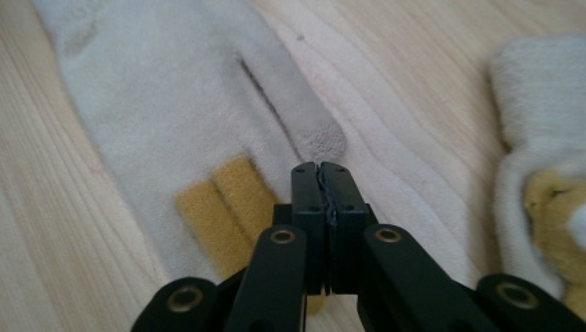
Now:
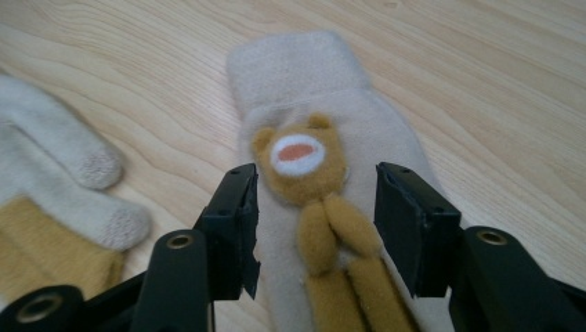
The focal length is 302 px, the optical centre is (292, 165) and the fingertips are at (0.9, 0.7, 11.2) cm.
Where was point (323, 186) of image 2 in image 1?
out of view
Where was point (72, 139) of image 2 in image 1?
[304, 99]
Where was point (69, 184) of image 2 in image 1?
[289, 154]
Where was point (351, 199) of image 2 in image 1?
out of view
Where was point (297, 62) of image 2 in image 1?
out of view
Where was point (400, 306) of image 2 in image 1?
out of view
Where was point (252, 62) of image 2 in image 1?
[546, 70]
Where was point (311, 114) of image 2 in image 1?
out of view
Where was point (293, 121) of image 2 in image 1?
[580, 168]
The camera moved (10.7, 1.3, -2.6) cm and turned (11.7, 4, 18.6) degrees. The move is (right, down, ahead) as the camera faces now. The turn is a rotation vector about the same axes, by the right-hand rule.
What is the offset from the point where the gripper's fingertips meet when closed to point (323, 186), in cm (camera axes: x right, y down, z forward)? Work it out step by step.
Match in image 1: out of view, so can't triangulate
Depth ~ 13.8 cm
Right of the camera = (x - centre x) * depth / focal length = (323 - 292) * 13.8 / 302 = 1.4 cm
Down from the camera = (y - centre y) * depth / focal length = (186 - 165) * 13.8 / 302 = 1.0 cm
Offset = (right, down, depth) - fingertips = (1.4, 1.0, 13.8) - (0.9, 0.7, 11.2) = (0.5, 0.3, 2.6) cm
Would closing now pinch that exact spot? no
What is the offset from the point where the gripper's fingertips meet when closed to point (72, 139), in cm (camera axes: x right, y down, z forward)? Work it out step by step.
Match in image 1: (304, 99)
Lens distortion: small
Without the rotation = (304, 99) rotated by (-11.7, -4, -18.6) degrees = (272, 164)
Shift in x = 272 - 72 = 200 px
Pixels from centre = 272 - 292 = -20 px
Depth = (focal length * move right - pixels from centre * move ahead) / shift = (302 * 10.7 - (-20) * (-2.6)) / 200 = (3231.4 - 52) / 200 = 3179.4 / 200 = 15.9 cm
Right of the camera = (x - centre x) * depth / focal length = (72 - 292) * 15.9 / 302 = -11.6 cm
Down from the camera = (y - centre y) * depth / focal length = (139 - 165) * 15.9 / 302 = -1.4 cm
Offset = (right, down, depth) - fingertips = (-11.6, -1.4, 15.9) - (0.9, 0.7, 11.2) = (-12.5, -2.1, 4.7) cm
Would closing now pinch that exact spot? no
